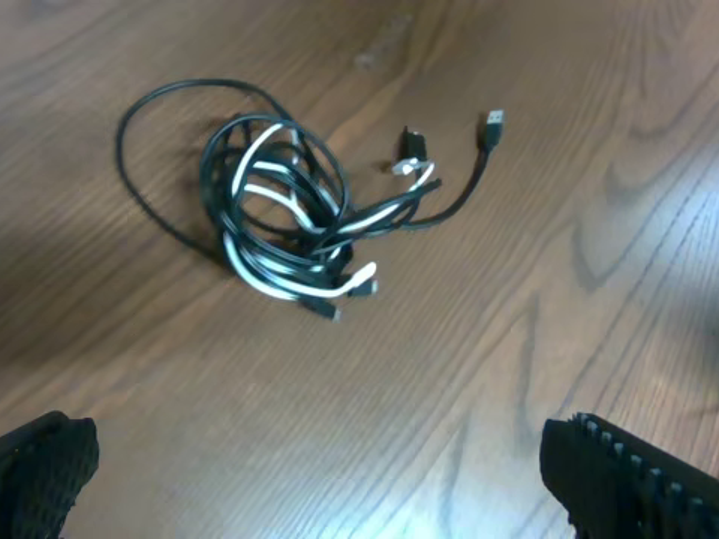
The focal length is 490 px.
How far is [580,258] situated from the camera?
16.09 inches

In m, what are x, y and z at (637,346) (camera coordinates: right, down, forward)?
(0.217, 0.061, 0.397)

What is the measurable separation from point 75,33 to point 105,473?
0.309 m

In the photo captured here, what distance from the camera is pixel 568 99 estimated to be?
0.465 meters

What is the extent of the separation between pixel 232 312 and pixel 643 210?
0.367 m

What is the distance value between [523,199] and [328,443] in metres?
0.251

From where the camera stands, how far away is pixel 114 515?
25.8 cm

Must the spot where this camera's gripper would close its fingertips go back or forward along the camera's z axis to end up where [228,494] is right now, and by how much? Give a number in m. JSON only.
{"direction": "forward", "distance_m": 0.184}

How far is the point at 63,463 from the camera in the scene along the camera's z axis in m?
0.086

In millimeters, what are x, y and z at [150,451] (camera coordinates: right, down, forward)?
(-122, 106, 274)

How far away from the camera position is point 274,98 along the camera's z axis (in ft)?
1.228

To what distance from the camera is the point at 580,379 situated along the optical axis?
37.3 cm

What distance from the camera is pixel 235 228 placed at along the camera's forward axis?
27.5cm

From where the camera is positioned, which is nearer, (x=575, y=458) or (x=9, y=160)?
(x=575, y=458)

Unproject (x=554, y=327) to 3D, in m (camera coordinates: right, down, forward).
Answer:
(0.148, 0.044, 0.381)

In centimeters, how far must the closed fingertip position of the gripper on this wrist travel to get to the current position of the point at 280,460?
21.9

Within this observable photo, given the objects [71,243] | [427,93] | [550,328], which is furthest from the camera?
[427,93]

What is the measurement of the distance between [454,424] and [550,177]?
0.228m

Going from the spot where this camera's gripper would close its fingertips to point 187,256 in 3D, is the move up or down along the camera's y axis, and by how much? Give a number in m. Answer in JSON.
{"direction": "up", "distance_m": 0.042}

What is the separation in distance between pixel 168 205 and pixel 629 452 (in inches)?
12.08

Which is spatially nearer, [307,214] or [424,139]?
[307,214]

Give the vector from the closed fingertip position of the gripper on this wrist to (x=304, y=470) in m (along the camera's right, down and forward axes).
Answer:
(-0.026, 0.090, 0.201)

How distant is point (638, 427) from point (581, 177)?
0.208 m

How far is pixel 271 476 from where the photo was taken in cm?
28.9

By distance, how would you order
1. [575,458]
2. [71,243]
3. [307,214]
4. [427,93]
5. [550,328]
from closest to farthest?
[575,458], [71,243], [307,214], [550,328], [427,93]

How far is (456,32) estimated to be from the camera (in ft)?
1.484
